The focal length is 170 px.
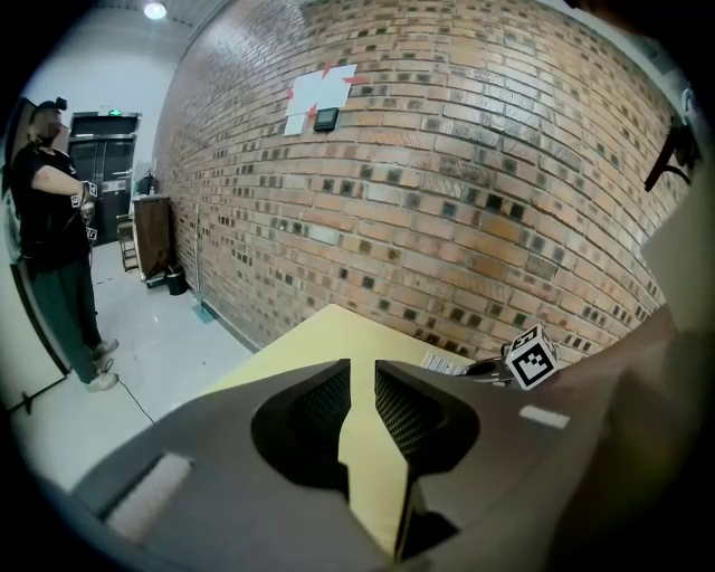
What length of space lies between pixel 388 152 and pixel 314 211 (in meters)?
0.330

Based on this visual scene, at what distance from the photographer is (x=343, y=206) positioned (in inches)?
21.54

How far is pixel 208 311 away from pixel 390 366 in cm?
200.4

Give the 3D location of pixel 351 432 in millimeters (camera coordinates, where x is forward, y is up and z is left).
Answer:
(255, -287, 17)

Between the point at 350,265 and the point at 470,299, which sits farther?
the point at 350,265

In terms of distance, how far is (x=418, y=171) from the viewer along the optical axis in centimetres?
42.9

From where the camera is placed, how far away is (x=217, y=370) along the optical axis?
3.100ft

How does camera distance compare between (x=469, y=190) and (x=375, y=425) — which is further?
(x=469, y=190)

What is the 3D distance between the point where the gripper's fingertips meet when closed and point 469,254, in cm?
48.0

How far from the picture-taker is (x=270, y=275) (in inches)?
30.96

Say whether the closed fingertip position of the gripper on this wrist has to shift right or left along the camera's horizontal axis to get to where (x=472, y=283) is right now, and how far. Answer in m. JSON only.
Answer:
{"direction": "right", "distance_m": 0.336}

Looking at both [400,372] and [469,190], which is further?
[469,190]

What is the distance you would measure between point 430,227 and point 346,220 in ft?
0.904

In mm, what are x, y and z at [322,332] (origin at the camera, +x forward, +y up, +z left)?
(509, -160, 119)

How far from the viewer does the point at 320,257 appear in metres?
0.644

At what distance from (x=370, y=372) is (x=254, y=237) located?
0.814 m

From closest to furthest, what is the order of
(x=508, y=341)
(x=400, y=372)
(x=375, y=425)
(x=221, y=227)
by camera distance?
1. (x=400, y=372)
2. (x=375, y=425)
3. (x=508, y=341)
4. (x=221, y=227)

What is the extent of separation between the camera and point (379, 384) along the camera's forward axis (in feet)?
0.317

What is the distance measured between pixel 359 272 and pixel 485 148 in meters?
0.562

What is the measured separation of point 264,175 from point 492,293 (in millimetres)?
1014

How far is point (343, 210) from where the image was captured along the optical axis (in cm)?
55.2

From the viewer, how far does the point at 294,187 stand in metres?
0.596

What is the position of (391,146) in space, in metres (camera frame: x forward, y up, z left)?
(0.431, 0.413, -0.095)

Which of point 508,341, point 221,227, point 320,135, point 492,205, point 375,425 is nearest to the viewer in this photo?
point 375,425

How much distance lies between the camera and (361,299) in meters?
0.628

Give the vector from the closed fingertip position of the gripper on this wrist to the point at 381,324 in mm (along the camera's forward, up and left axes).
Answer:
(511, -109, -72)

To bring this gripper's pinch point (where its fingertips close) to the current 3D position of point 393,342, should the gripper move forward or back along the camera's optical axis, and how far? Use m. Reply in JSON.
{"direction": "forward", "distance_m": 0.429}
